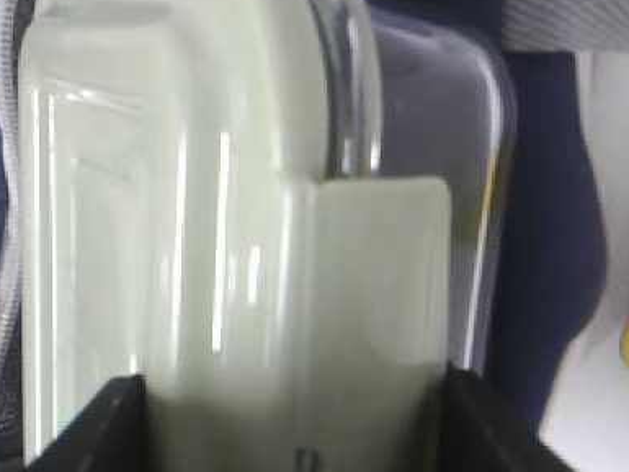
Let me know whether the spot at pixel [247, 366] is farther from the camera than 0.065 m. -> yes
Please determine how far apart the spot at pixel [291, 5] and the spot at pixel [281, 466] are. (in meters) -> 0.05 m
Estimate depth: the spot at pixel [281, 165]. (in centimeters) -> 9 cm
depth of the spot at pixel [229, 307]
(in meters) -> 0.09 m
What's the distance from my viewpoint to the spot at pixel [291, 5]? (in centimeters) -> 9 cm
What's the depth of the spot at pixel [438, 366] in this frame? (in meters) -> 0.10 m
